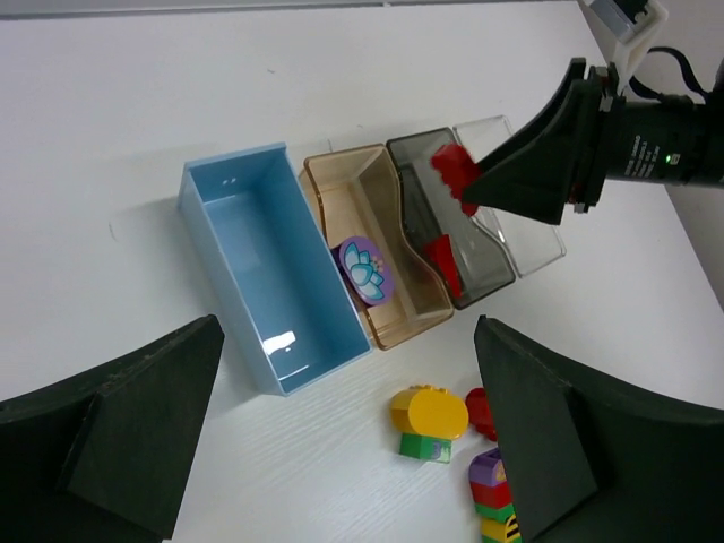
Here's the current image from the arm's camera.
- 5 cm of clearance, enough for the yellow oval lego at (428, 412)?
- yes
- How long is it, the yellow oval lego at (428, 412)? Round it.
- The actual length of the yellow oval lego at (428, 412) is close to 7 cm.
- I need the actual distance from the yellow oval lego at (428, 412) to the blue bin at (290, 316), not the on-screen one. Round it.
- The distance of the yellow oval lego at (428, 412) from the blue bin at (290, 316) is about 14 cm.
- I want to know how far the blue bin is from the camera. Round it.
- Looking through the camera, the blue bin is about 37 cm away.
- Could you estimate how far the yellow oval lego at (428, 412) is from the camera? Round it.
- The estimated depth of the yellow oval lego at (428, 412) from the camera is 38 cm.
